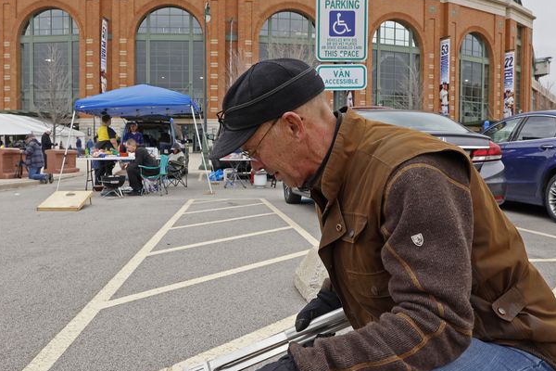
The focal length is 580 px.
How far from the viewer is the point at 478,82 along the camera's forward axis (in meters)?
57.9

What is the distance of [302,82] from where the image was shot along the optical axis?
158cm

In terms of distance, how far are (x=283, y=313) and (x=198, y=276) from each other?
52.7 inches

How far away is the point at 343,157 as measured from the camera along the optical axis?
5.23ft

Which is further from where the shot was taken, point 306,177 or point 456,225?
point 306,177

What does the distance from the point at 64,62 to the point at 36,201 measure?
39220 millimetres

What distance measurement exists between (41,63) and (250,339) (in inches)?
1997

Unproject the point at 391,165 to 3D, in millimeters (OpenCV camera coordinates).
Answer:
(281, -51, 1471)

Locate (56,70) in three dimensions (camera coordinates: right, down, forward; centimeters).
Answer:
(-1833, -954, 4692)

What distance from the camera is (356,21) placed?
1059 centimetres

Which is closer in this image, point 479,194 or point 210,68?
point 479,194

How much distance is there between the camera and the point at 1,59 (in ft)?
158

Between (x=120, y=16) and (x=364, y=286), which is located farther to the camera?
(x=120, y=16)

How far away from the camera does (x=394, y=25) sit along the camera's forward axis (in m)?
52.9

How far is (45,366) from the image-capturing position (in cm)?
312

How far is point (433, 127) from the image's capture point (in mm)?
7892

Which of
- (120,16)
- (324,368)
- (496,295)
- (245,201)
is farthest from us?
(120,16)

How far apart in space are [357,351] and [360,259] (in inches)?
10.7

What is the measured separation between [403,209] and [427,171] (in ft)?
0.36

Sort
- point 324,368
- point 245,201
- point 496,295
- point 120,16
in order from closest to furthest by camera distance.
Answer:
point 324,368 → point 496,295 → point 245,201 → point 120,16

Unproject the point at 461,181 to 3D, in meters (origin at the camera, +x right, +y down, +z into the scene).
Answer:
(0.45, -0.01, 1.48)

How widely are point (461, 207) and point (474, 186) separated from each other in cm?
13

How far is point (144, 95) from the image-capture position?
14.9m
